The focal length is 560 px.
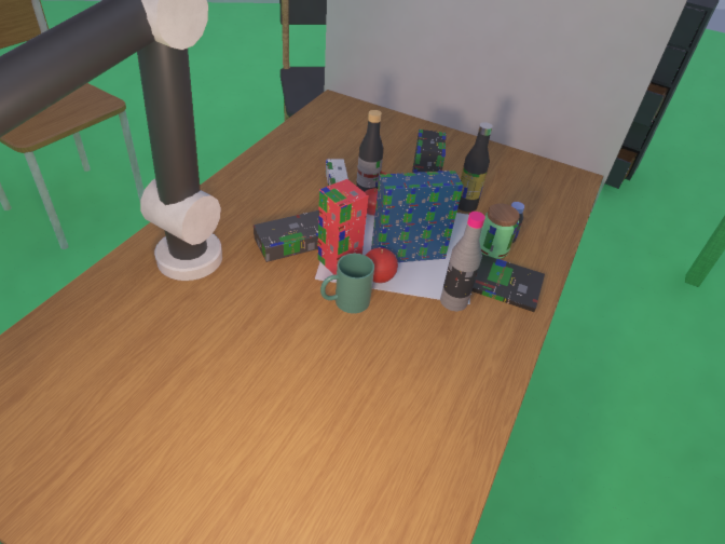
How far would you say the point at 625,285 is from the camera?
7.458 ft

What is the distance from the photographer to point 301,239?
125.9 cm

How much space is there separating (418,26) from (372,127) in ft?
1.603

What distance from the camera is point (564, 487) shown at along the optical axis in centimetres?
162.8

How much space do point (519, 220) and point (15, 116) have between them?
1.018 metres

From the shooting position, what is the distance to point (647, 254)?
2.429 metres

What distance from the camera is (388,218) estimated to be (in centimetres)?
119.0

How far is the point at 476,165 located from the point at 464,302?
14.61 inches

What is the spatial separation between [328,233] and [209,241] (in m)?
0.273

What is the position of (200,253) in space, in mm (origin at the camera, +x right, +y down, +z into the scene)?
(-348, -40, 1201)

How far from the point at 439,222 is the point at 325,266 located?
0.270m

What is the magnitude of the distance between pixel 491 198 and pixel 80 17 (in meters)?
1.041

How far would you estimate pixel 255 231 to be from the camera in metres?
1.280

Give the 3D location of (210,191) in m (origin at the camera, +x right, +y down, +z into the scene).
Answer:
(-0.387, -0.205, 1.433)

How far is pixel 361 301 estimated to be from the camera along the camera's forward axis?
1.150 m

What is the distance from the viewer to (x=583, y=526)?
1.550 m

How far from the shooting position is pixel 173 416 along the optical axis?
3.169 ft

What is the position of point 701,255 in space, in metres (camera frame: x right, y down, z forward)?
(1.334, -0.066, 2.219)
